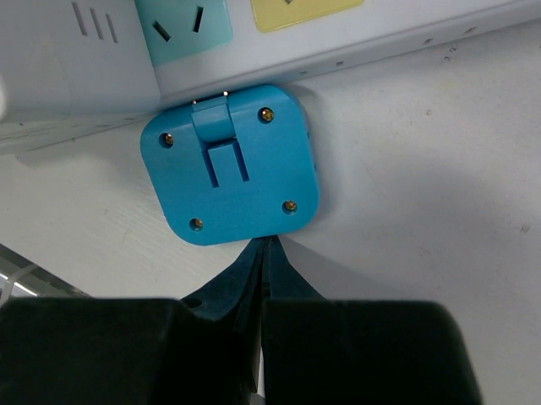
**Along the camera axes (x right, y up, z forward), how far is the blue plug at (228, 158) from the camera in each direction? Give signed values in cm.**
[-1.8, 1.6, 12.6]

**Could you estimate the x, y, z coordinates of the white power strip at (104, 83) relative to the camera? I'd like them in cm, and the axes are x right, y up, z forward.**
[-4.8, 3.2, 9.1]

